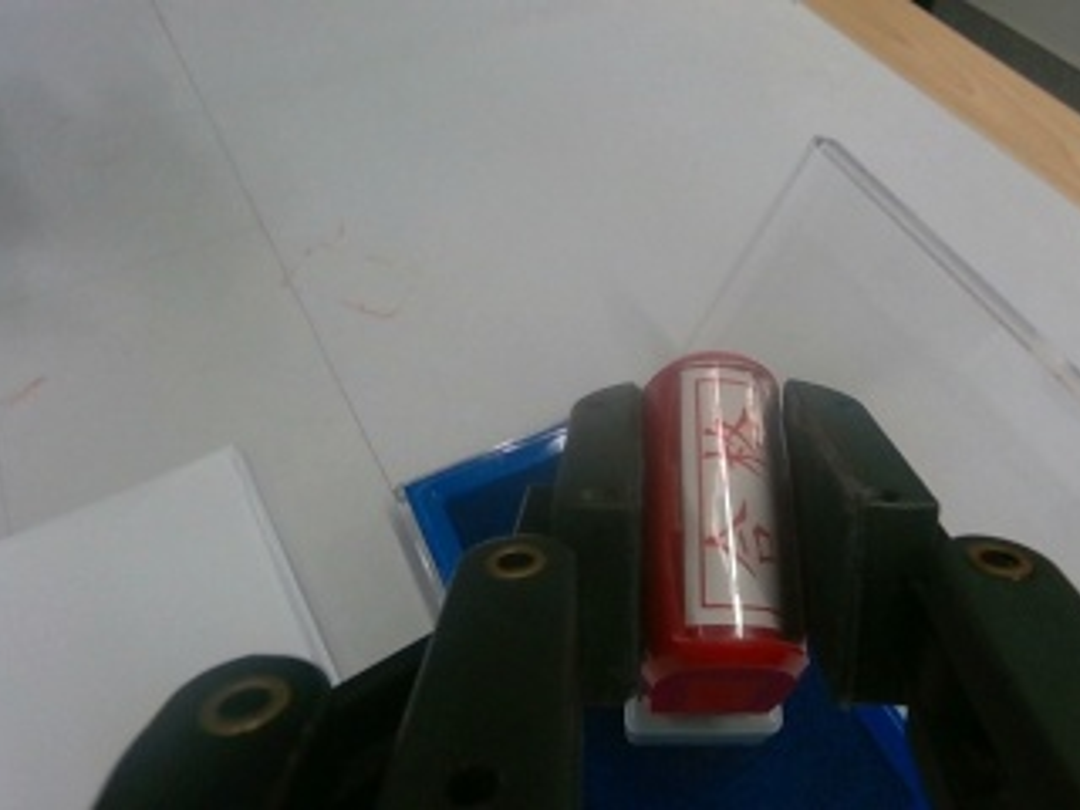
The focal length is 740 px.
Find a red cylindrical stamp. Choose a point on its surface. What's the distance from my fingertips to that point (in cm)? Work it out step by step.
Where the fingertips would meet: at (704, 446), depth: about 11.2 cm
Red cylindrical stamp: at (723, 663), depth: about 7.8 cm
Forward = object depth - fingertip depth = 7.8 - 11.2 = -3.4 cm
Right of the fingertips: about -0.1 cm
Down from the fingertips: about 2.1 cm
Distance = sqrt(forward^2 + right^2 + down^2) = sqrt((-3.4)^2 + (-0.1)^2 + 2.1^2) = 4.0 cm
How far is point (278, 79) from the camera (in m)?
0.32
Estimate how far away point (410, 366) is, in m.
0.24
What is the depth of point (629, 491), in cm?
7.8
